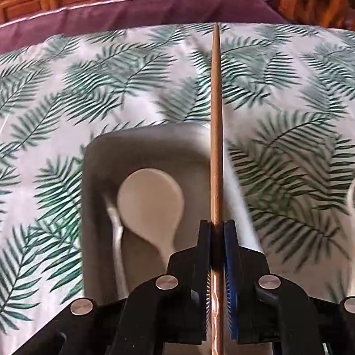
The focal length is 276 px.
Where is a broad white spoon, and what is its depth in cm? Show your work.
Location: (151, 204)
Edge pixels: (126, 178), (176, 230)
Size in the image = sqrt((176 - 126)**2 + (230 - 178)**2) = 72 px
Real size ~ 6.2 cm
Depth = focal length * real size / size in the image = 276 * 6.2 / 72 = 23.8 cm
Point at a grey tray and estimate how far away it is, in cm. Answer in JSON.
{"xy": [146, 136], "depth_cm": 24.4}
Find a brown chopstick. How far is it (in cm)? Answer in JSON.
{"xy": [216, 124], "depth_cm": 14.2}
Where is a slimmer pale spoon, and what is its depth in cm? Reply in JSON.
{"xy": [117, 244], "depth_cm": 21.1}
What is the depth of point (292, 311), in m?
0.065
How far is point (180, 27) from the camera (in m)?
0.485
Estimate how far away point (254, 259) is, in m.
0.094
